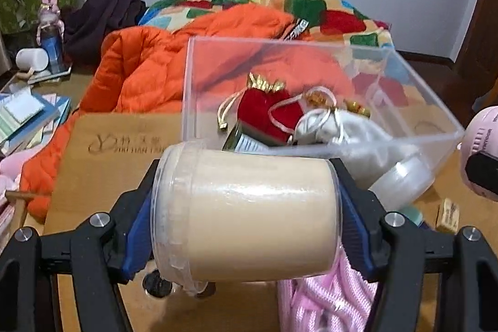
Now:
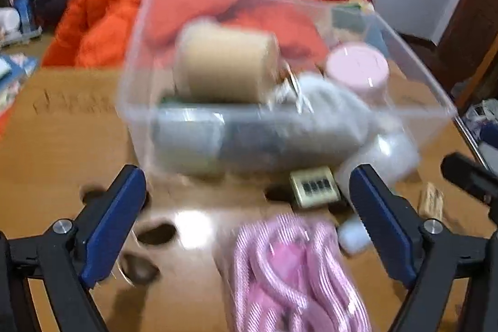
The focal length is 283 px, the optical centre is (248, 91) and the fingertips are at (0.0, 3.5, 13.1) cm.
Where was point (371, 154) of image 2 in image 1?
[390, 178]
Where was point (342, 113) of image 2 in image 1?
[366, 144]
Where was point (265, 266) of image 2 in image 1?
[306, 275]
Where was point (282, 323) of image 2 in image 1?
[321, 322]
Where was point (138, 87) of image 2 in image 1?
[189, 130]
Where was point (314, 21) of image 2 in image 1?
[336, 57]
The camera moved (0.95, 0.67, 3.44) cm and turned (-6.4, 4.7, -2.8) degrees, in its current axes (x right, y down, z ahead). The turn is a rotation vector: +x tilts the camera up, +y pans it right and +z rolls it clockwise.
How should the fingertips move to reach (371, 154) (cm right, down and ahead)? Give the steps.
Same point in image 1: (390, 178)
Lens distortion: too large to triangulate
Depth by eye ≈ 17.1 cm
Right of the camera ≈ 8.1 cm
Down from the camera ≈ 4.2 cm
Offset = (right, down, depth) - fingertips = (8.1, 4.2, 17.1) - (0.0, 3.5, 13.1) = (8.1, 0.7, 4.0) cm
If I closed now, would that point be between the fingertips? no
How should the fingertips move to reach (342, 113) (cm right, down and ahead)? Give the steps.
Same point in image 1: (366, 144)
Lens distortion: small
Without the rotation = (366, 144) rotated by (6.4, -4.7, 2.8) degrees = (336, 116)
Parallax in x = 336 - 342 = -6 px, too small to triangulate
Depth by eye ≈ 17.1 cm
Right of the camera ≈ 5.9 cm
Down from the camera ≈ 1.4 cm
Offset = (right, down, depth) - fingertips = (5.9, 1.4, 17.1) - (0.0, 3.5, 13.1) = (5.9, -2.1, 4.0) cm
If I closed now, would that point be between the fingertips? no
